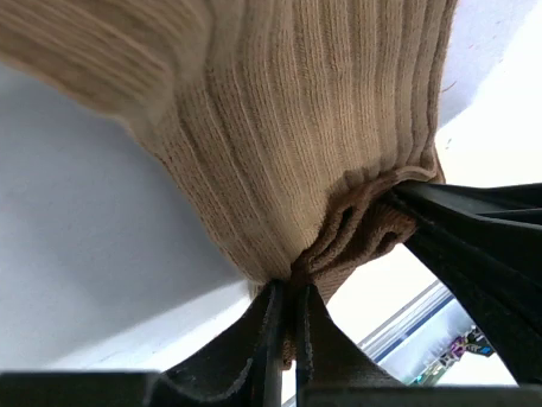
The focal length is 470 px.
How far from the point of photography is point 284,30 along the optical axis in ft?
0.284

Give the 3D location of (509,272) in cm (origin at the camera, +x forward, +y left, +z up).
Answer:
(10.2, -5.5, -1.6)

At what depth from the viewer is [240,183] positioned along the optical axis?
10.4 cm

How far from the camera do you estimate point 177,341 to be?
15.1 centimetres

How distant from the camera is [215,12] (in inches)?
2.86

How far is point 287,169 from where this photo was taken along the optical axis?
110mm

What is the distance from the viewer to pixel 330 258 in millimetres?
138

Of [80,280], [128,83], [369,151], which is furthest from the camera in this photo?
[369,151]

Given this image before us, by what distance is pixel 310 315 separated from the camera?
0.110 meters

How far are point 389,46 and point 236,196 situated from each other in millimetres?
49

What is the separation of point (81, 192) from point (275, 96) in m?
0.041

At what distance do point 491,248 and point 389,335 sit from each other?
0.282 metres

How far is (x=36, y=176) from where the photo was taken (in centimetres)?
8.1

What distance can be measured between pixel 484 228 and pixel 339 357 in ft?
0.172

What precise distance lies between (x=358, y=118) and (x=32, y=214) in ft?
0.243

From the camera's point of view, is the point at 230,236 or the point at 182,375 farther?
the point at 230,236

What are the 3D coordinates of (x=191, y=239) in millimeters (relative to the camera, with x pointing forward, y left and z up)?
(120, 20, -9)

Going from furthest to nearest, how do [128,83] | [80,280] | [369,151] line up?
[369,151] → [80,280] → [128,83]

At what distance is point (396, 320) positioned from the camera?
0.348m

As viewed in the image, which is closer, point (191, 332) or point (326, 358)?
point (326, 358)

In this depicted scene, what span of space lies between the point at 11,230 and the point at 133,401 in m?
0.064

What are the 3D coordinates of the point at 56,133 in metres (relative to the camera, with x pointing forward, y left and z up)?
(0.079, 0.034, 0.011)
